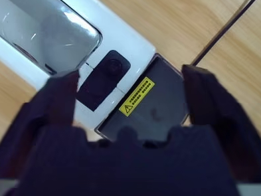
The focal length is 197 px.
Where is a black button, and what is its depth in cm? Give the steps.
Location: (106, 74)
Endpoints: (82, 103), (122, 56)
Size in pixels = √((122 - 82)² + (103 - 56)²) = 62 px
Real size ≈ 4.8 cm
Depth = focal length · real size / size in pixels = 197 · 4.8 / 62 = 15.3 cm
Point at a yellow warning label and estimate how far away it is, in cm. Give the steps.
Location: (135, 97)
Endpoints: (122, 113), (151, 79)
Size in pixels = √((151 - 122)² + (113 - 79)²) = 45 px
Real size ≈ 4.5 cm
Depth = focal length · real size / size in pixels = 197 · 4.5 / 45 = 19.7 cm
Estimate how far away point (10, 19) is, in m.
0.15
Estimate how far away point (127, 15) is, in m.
0.37
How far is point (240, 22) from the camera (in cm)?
37.6
